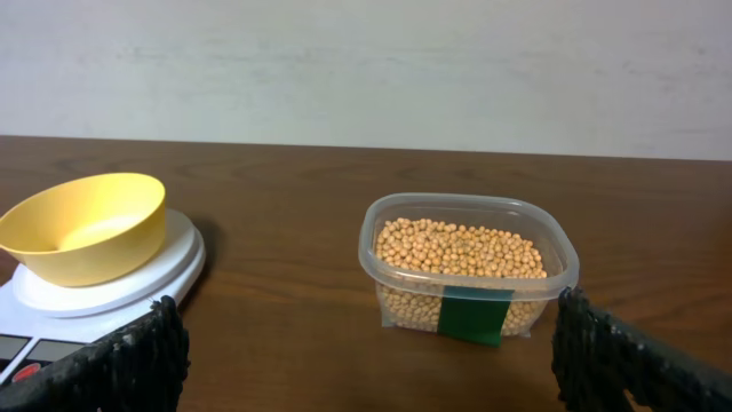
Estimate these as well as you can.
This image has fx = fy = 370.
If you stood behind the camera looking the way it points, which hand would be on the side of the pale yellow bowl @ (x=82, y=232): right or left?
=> left
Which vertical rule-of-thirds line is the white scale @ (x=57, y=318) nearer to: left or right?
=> left
